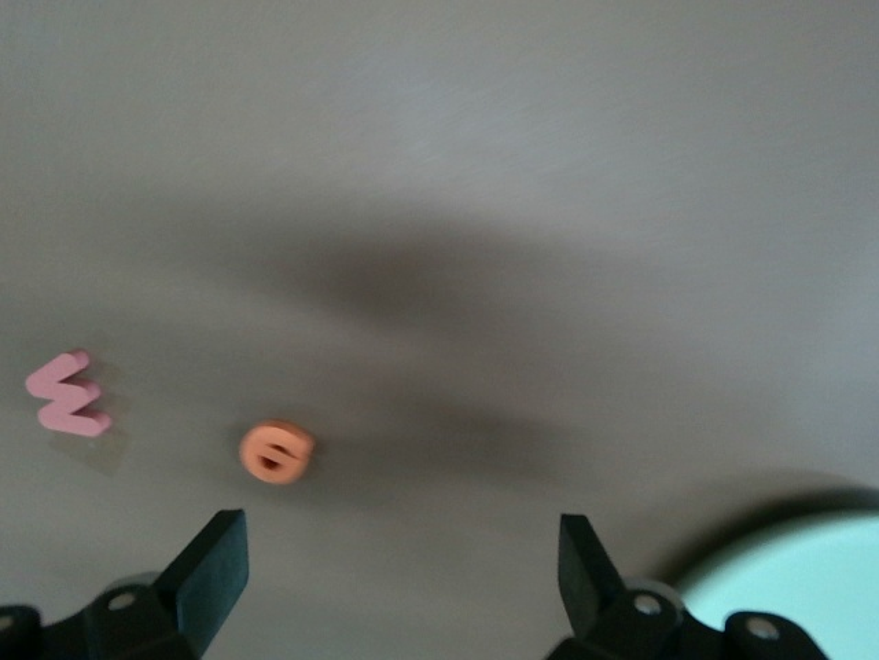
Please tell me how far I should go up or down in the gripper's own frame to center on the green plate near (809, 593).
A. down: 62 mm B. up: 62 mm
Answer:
A.
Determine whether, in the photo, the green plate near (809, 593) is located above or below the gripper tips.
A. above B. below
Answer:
B.
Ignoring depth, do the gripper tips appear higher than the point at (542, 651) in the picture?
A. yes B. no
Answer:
A.
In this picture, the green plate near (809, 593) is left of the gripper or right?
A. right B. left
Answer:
A.
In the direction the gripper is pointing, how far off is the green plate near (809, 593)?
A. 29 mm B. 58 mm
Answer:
B.
